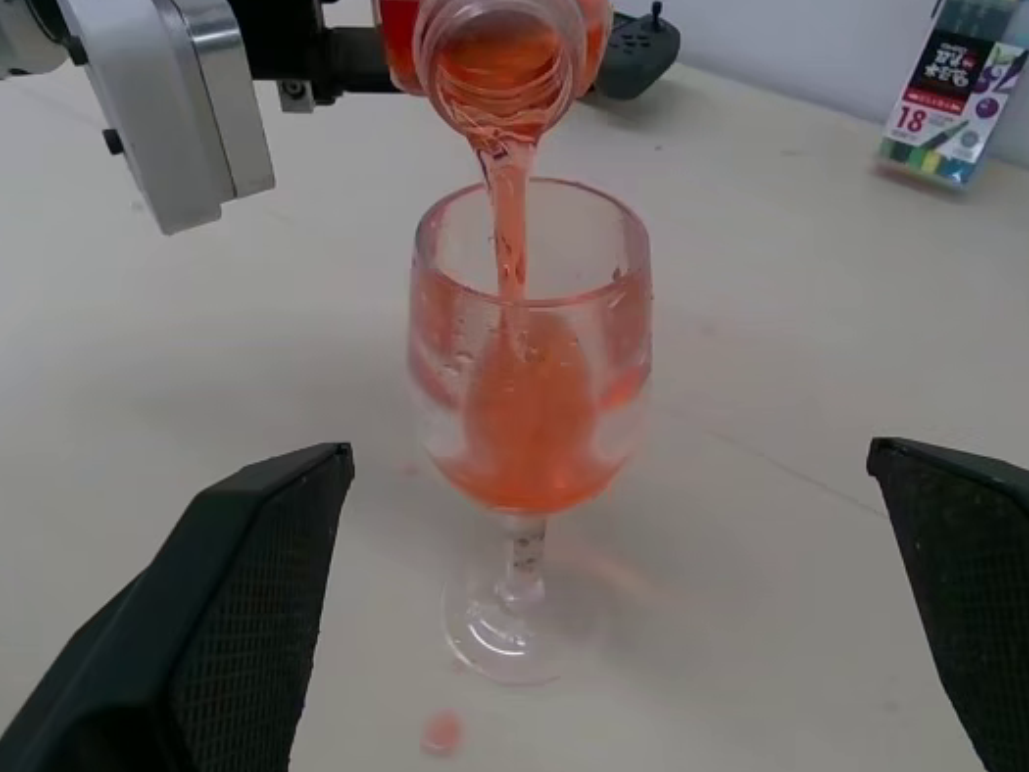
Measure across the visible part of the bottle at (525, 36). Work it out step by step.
Physical size ≈ 5.9 cm
Edge pixels: (385, 36), (608, 36)
Apparent size = 608 - 385 = 223 px
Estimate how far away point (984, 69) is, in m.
0.512
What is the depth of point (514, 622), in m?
0.299
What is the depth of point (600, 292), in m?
0.202
